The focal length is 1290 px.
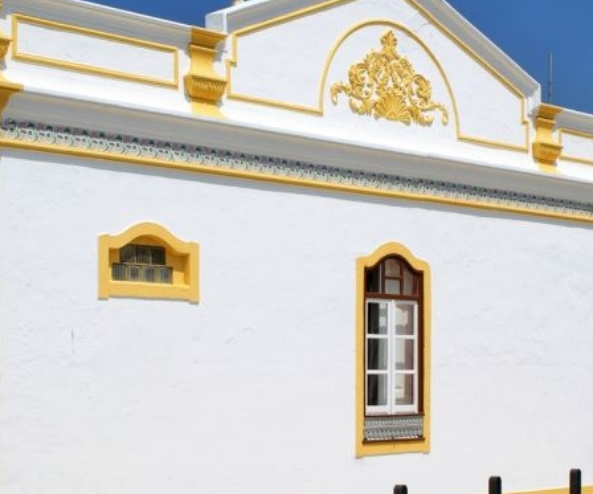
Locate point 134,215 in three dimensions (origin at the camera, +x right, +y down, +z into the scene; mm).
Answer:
(-1592, -312, 12671)

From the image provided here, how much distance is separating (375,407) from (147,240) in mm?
3747

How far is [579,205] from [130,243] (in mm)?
7499

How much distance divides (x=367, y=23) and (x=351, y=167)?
1.82 metres

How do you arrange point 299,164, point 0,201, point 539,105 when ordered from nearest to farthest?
point 0,201 → point 299,164 → point 539,105

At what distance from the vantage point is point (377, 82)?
15377 millimetres

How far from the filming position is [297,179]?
14.1 meters

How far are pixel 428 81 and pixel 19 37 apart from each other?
18.9 ft

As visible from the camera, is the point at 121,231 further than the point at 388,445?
No

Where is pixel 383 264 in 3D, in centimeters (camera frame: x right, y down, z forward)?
(102, 20, 1520)

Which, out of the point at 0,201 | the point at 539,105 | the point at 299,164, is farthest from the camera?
the point at 539,105

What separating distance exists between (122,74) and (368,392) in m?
4.79

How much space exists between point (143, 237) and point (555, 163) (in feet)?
22.8

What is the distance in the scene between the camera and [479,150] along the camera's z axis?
54.1 feet

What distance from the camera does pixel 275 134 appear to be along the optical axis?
1384cm

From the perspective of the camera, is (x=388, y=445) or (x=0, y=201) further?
(x=388, y=445)

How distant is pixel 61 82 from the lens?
40.1 feet

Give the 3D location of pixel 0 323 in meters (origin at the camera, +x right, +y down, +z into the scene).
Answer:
(-2.66, 0.69, 11.57)

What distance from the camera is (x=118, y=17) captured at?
12.7 meters

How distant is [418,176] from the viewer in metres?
15.5

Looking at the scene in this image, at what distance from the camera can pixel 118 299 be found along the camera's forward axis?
12.5 metres

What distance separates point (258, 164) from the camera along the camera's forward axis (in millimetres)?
13810

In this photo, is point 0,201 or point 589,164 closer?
point 0,201
